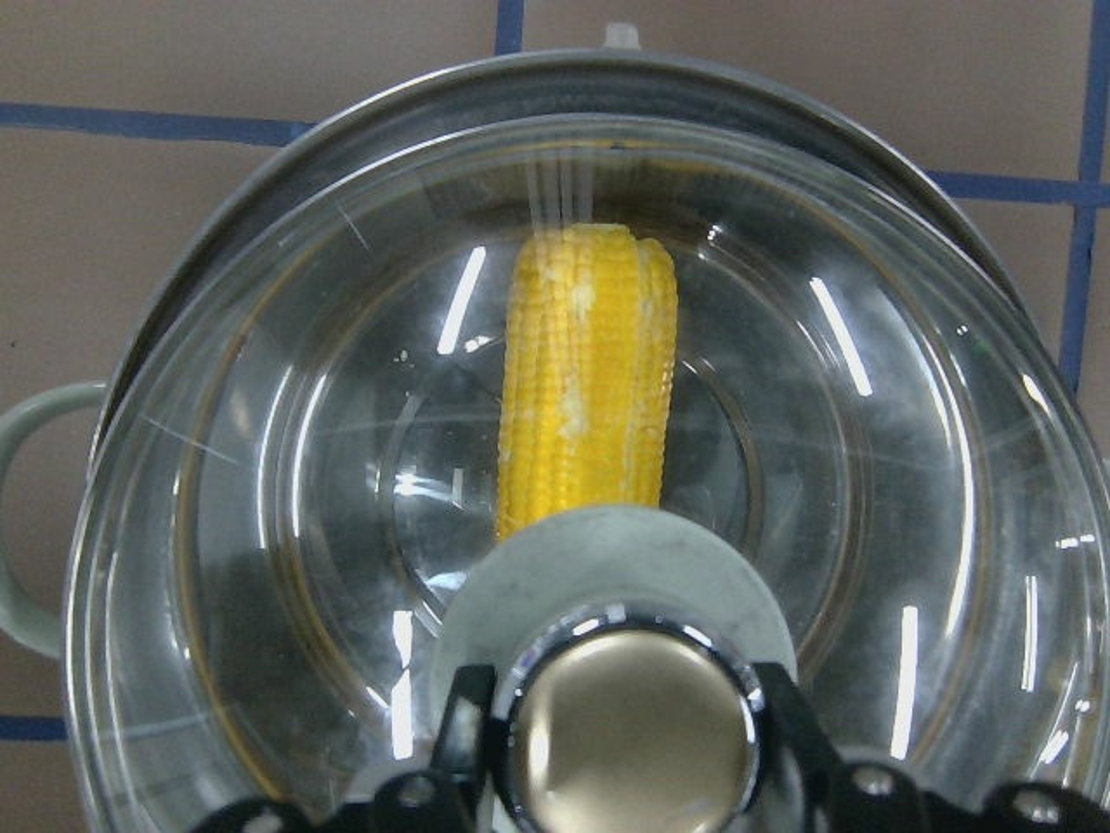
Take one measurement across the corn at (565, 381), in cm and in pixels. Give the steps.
True span: about 4.8 cm
Opposite edges: (505, 378), (669, 388)
Span in pixels = sqrt((669 - 505)^2 + (388 - 378)^2) = 164 px
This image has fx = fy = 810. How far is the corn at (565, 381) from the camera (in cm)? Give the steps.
Distance = focal length * true span / span in pixels = 810 * 4.8 / 164 = 23.7 cm
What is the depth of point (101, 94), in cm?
30.3
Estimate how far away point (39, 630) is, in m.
0.19
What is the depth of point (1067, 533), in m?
0.19
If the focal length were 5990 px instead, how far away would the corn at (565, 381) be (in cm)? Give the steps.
Distance = focal length * true span / span in pixels = 5990 * 4.8 / 164 = 175.3 cm
